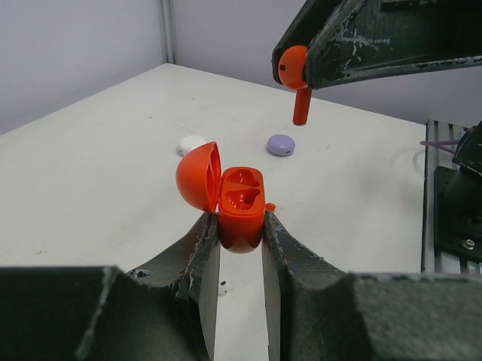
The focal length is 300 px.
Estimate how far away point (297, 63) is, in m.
0.105
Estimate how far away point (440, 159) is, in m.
0.538
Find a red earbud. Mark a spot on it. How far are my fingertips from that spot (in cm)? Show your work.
Where the fingertips would meet: at (241, 219), depth ~ 14.9 cm
Red earbud: at (291, 64), depth ~ 10.6 cm
Forward = object depth - fingertip depth = 10.6 - 14.9 = -4.3 cm
Right of the fingertips ~ 1.8 cm
Down from the fingertips ~ -6.1 cm
Total distance = sqrt(forward**2 + right**2 + down**2) = sqrt((-4.3)**2 + 1.8**2 + (-6.1)**2) = 7.7 cm
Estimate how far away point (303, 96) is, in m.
0.116
